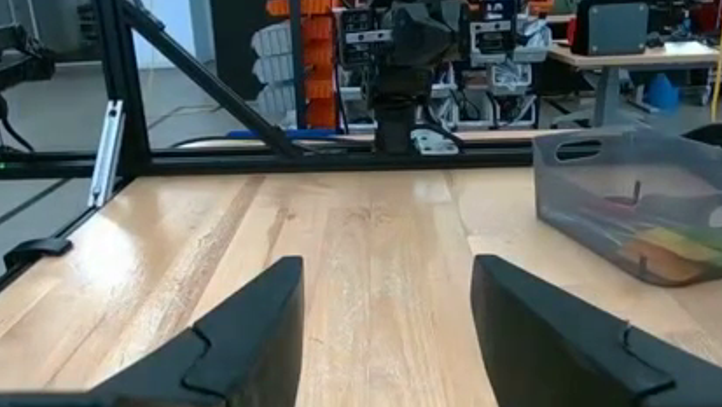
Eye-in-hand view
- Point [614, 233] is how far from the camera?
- 0.495 meters.
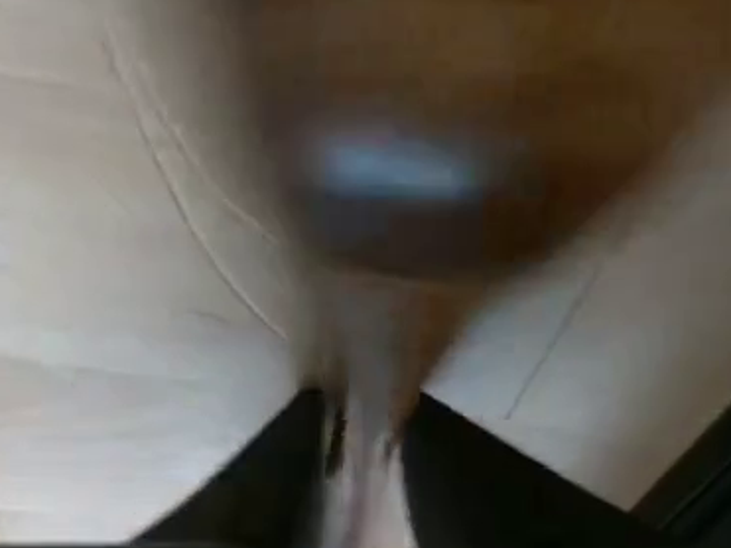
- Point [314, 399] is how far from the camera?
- 0.097 meters.
